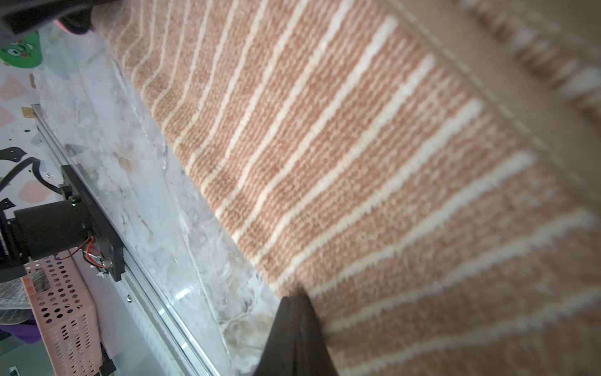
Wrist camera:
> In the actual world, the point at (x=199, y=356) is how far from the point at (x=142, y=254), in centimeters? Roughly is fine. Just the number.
11
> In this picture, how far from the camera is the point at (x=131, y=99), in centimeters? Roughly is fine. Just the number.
16
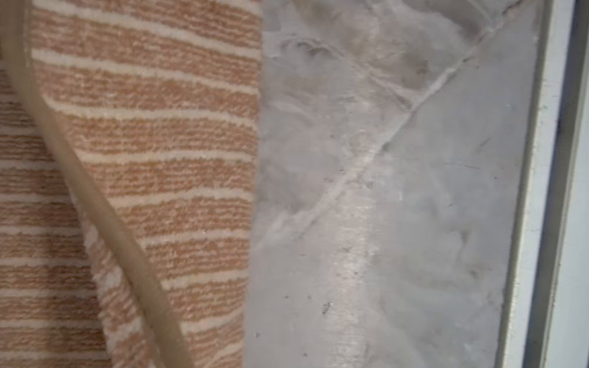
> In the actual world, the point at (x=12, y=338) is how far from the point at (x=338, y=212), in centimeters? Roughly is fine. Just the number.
15
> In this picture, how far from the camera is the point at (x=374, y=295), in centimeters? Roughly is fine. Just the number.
19
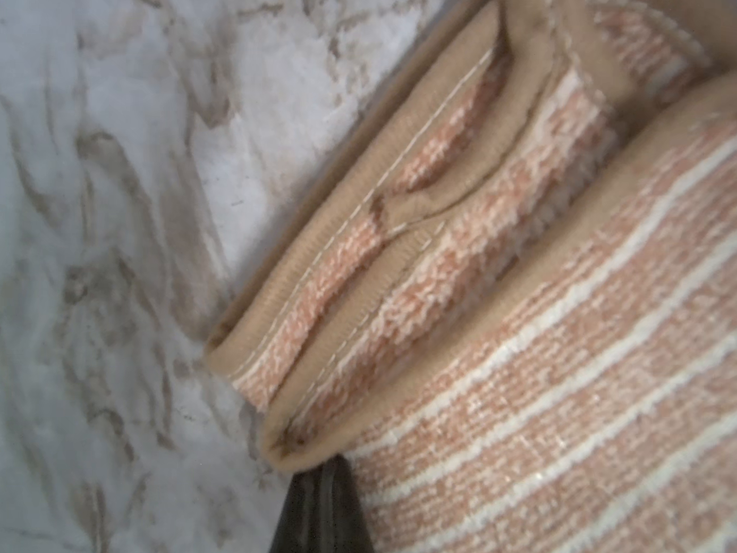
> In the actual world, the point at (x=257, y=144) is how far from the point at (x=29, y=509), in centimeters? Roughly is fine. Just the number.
13
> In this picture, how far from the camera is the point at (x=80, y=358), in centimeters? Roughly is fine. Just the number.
9
